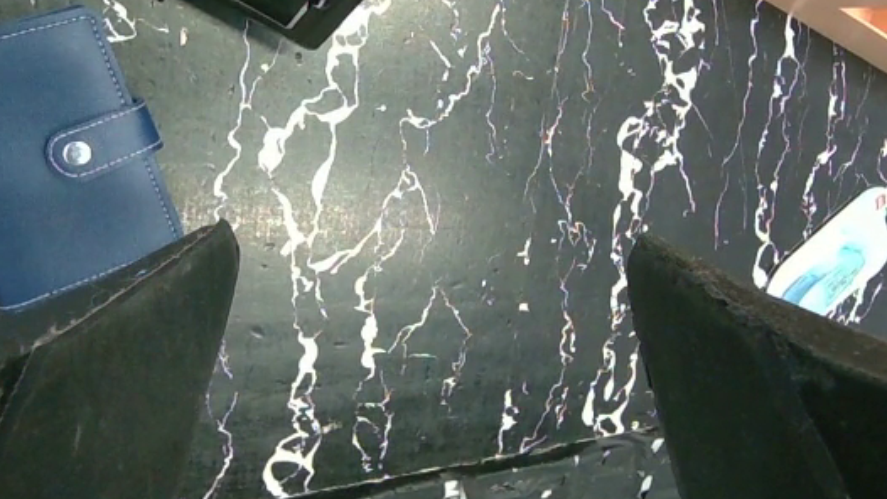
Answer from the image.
- fingers to the blue cover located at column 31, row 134 how far
(Unit: inches) A rough figure will do.
- 7 inches
